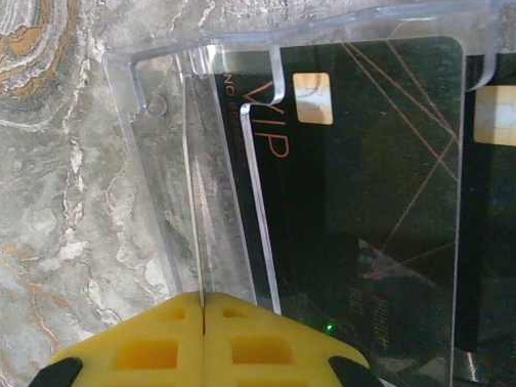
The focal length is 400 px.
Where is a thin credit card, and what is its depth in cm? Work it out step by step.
Position in the image: (358, 144)
Endpoints: (265, 213), (455, 221)
Size in pixels = √((455 − 265)² + (221 − 213)²) = 190 px
Real size ≈ 4.0 cm
Depth = focal length × real size / size in pixels = 400 × 4.0 / 190 = 8.4 cm
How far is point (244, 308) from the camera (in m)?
0.081
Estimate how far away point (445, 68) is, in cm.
6.4
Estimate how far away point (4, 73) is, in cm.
11.1
